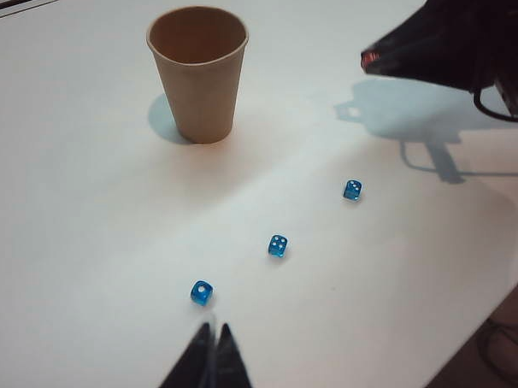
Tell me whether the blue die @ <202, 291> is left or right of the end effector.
Hmm, left.
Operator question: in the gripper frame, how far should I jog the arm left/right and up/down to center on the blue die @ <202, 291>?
Move the gripper 2.5cm to the left and 10.6cm down.
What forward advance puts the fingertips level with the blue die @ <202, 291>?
About 12.4cm, forward only.
